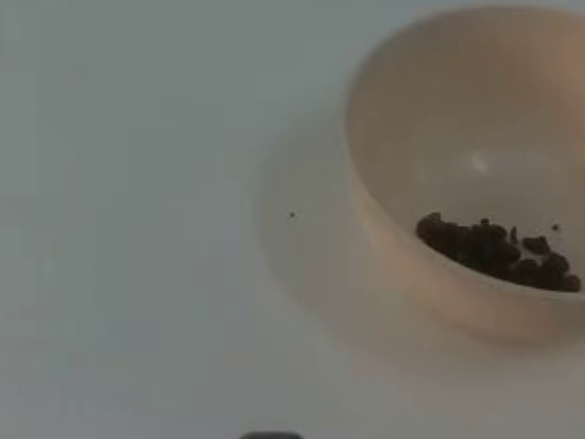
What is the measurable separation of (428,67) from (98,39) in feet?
0.541

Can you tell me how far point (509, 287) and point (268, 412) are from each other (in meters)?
0.104

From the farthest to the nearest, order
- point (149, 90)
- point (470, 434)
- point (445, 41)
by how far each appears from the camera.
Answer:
point (149, 90) → point (445, 41) → point (470, 434)

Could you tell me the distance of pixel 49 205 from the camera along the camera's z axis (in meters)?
0.498

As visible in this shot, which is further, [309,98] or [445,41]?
[309,98]

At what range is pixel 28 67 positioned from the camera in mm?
549

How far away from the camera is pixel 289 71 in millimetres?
562

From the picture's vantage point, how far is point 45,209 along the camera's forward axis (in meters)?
0.497

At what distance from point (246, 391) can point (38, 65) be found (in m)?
0.197

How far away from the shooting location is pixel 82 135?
0.525 m

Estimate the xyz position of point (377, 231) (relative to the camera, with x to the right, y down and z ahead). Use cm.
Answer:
(3.0, 0.4, 43.4)

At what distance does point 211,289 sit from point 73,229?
0.212 ft

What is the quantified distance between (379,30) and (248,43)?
2.56 inches

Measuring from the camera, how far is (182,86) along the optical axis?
550 millimetres

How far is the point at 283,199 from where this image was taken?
51.2 centimetres

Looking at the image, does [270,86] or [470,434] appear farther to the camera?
[270,86]

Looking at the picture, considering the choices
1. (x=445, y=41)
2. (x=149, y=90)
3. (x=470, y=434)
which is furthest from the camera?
(x=149, y=90)

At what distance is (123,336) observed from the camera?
0.461 m

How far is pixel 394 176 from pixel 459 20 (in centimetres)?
7.0

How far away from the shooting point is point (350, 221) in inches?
19.97

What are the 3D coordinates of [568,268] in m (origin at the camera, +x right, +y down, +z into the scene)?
(0.111, 0.020, 0.498)

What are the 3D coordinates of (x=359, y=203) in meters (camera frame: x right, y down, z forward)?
(0.024, -0.006, 0.436)
